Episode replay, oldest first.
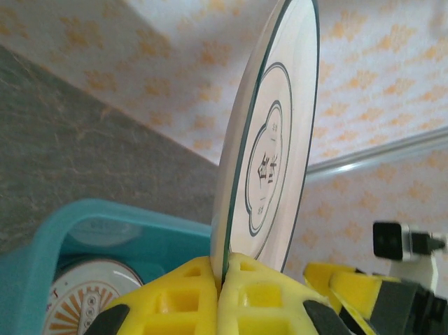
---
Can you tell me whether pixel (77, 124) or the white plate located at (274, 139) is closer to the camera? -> white plate located at (274, 139)
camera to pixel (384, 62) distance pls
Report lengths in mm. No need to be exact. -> 476
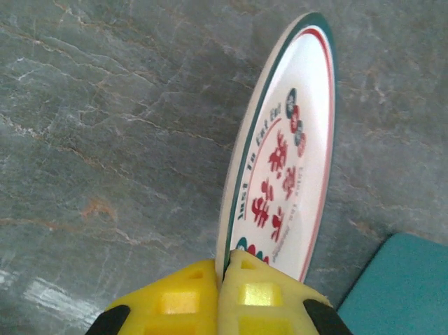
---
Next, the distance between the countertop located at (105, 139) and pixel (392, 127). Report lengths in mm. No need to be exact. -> 251
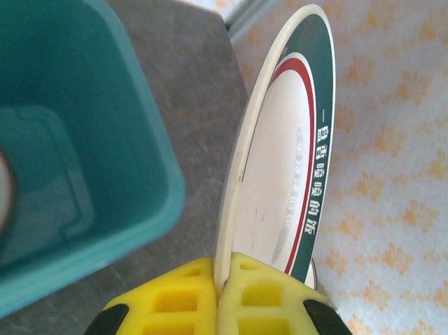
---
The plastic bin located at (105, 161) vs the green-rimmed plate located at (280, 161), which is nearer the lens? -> green-rimmed plate
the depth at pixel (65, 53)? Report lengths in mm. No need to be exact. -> 265
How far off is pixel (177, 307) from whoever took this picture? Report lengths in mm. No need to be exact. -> 72
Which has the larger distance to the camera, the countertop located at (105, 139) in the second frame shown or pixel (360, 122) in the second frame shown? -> pixel (360, 122) in the second frame shown
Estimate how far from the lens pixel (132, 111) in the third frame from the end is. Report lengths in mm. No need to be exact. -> 541
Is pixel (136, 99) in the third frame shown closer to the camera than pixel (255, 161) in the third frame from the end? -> no
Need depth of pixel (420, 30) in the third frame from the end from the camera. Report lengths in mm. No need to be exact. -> 418
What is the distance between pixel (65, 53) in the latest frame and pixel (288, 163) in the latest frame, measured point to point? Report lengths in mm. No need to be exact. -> 238
